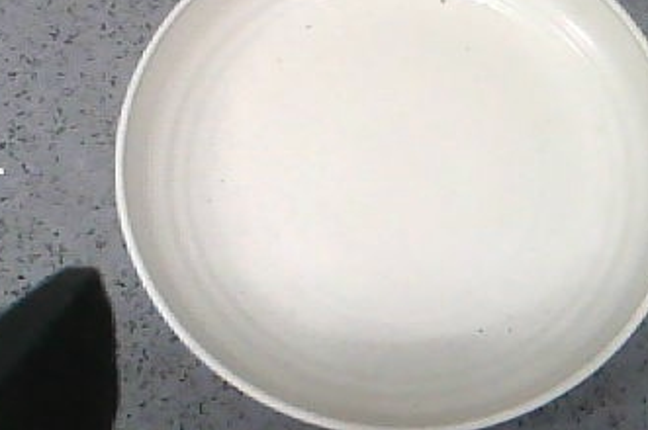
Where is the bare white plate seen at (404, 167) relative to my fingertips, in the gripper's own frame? 0.1 centimetres to the left; 8.6 centimetres down; 21.0 centimetres forward.
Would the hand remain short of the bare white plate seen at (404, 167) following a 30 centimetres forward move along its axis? No.
